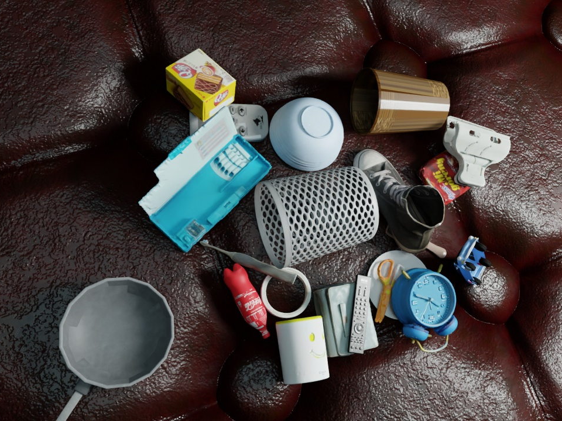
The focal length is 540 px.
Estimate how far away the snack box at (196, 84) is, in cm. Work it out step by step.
Edges: (176, 60), (227, 105)
Real size across the line of sight ≈ 12.7 cm
Size in the image = √((227 - 176)² + (105 - 60)²) = 68 px
Depth = focal length · real size / size in the image = 540 · 12.7 / 68 = 100.9 cm
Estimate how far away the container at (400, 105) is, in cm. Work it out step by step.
Edges: (350, 101), (450, 101)
Real size across the line of sight ≈ 20.3 cm
Size in the image = 450 - 350 = 100 px
Depth = focal length · real size / size in the image = 540 · 20.3 / 100 = 109.6 cm
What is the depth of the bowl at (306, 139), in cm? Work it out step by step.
Edges: (269, 134), (343, 134)
Real size across the line of sight ≈ 14.5 cm
Size in the image = 343 - 269 = 74 px
Depth = focal length · real size / size in the image = 540 · 14.5 / 74 = 105.8 cm
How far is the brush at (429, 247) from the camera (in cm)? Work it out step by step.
Edges: (385, 232), (447, 253)
Real size across the line of sight ≈ 13.1 cm
Size in the image = √((447 - 385)² + (253 - 232)²) = 65 px
Depth = focal length · real size / size in the image = 540 · 13.1 / 65 = 108.8 cm
